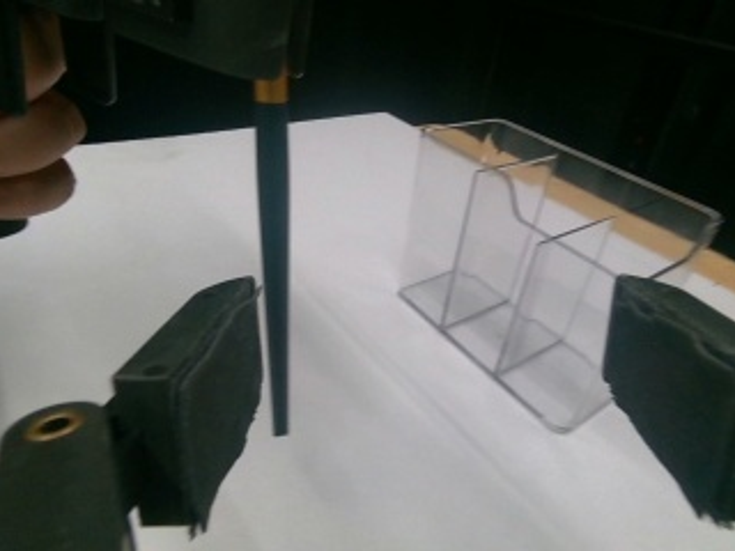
Operator: distance from camera to point x=494, y=285?
A: 16.3 cm B: 23.1 cm C: 11.5 cm
Robot: B
Operator: Is distance camera to point x=168, y=338 smaller than 11 cm?
A: No B: Yes
Robot: B
Operator: How far is point x=455, y=412 from where the picture was taken?
A: 38.5 cm B: 63.7 cm C: 23.2 cm
Robot: C
